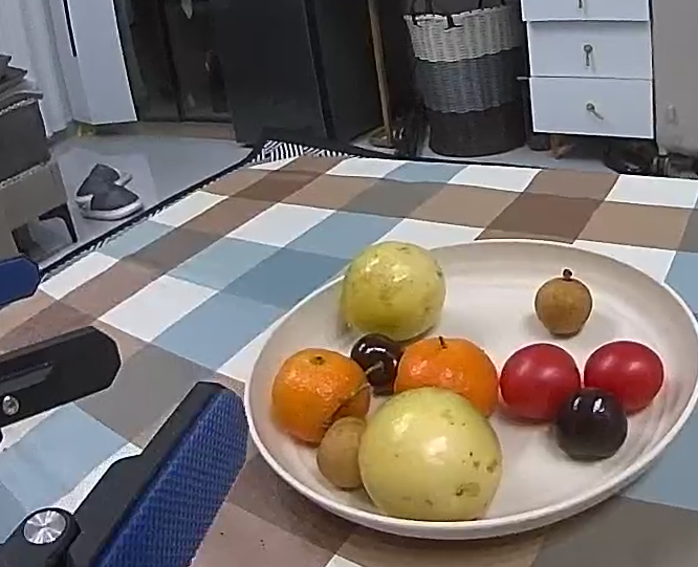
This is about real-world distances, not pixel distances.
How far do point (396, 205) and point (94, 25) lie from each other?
391.5 centimetres

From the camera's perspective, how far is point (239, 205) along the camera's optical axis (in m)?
0.69

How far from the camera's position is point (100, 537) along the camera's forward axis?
0.261 feet

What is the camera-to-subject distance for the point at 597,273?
0.38m

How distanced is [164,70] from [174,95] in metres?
0.17

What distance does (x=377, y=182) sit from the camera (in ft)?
2.18

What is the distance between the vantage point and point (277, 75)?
2948 millimetres

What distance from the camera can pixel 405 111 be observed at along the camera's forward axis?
9.791ft

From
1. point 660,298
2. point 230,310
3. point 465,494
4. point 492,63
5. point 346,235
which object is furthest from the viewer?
point 492,63

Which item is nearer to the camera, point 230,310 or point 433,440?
point 433,440

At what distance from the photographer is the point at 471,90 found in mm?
2462

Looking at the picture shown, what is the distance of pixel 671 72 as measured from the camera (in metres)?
1.94

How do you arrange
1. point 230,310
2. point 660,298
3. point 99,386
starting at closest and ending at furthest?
point 99,386 → point 660,298 → point 230,310

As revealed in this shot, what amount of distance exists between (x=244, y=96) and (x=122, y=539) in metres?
3.26

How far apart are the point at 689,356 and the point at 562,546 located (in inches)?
4.74

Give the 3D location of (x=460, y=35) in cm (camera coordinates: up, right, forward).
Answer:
(96.5, 41.1, 234.7)

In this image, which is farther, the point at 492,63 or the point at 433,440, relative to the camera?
the point at 492,63

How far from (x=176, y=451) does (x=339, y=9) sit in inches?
114.69

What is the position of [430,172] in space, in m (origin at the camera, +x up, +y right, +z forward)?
(0.117, 0.085, 0.667)

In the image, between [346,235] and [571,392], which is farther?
[346,235]

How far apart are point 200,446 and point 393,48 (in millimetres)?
2978

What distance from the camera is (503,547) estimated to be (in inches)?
10.00

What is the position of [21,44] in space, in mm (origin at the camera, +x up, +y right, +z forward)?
(1496, -2344, 3789)
